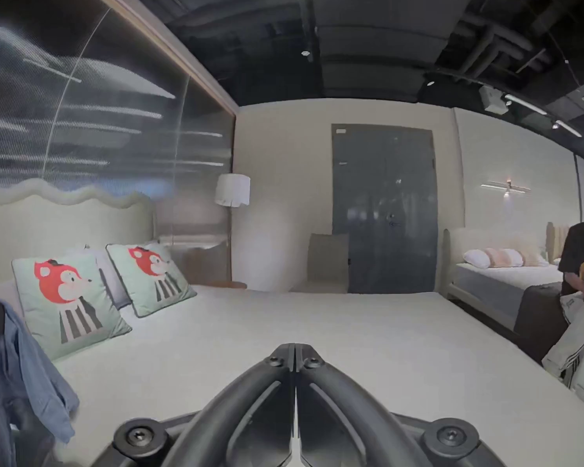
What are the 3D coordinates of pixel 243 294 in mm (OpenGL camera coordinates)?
(-289, -354, -1255)

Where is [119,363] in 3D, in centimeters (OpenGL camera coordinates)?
(-51.5, -36.6, -44.7)

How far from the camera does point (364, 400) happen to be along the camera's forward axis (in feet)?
0.195

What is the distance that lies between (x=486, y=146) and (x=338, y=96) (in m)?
2.340

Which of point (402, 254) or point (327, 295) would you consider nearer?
point (327, 295)

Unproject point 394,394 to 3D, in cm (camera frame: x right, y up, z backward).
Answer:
(23.2, -36.3, -38.0)

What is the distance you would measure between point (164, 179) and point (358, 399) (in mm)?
2051

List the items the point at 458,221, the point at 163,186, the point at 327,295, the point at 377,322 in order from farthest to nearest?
the point at 458,221 > the point at 163,186 > the point at 327,295 > the point at 377,322

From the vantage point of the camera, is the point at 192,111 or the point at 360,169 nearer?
the point at 192,111

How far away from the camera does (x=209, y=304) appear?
3.438 ft

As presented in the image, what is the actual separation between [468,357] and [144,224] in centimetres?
189.2

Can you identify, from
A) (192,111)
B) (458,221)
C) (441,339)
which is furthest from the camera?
(458,221)

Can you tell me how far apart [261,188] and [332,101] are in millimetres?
1590

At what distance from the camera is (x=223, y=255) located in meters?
2.763

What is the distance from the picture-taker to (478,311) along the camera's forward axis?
5.379 ft

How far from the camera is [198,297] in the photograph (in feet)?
3.816

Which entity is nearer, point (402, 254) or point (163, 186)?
point (163, 186)

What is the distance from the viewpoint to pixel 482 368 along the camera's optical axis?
381 millimetres

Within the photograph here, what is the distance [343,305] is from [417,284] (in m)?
2.159

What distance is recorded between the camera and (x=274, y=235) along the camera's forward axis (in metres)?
2.924

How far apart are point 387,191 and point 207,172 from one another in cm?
222.2

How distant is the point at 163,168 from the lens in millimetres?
1670

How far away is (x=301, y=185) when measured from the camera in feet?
9.399
